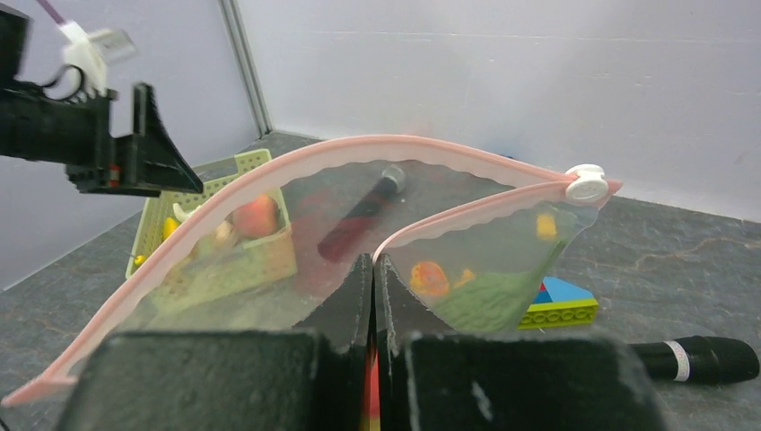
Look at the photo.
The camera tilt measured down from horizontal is 36 degrees.
